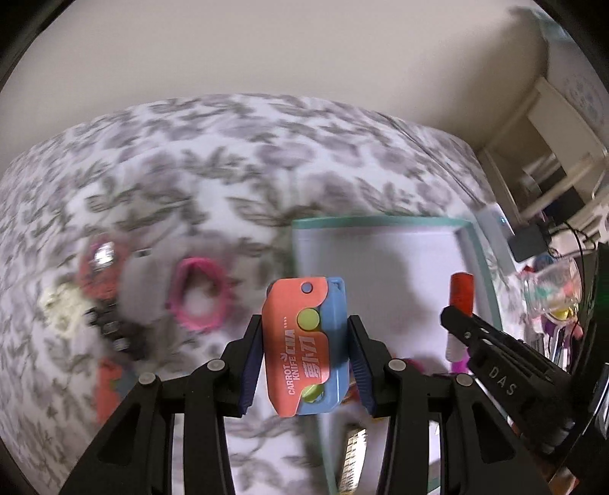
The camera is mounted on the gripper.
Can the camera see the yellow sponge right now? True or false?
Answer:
false
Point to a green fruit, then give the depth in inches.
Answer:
No green fruit in view, so I can't say.
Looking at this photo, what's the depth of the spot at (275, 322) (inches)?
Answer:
Along the camera's viewing axis, the spot at (275, 322) is 4.0 in out.
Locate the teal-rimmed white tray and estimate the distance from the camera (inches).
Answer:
(380, 222), 8.7 in
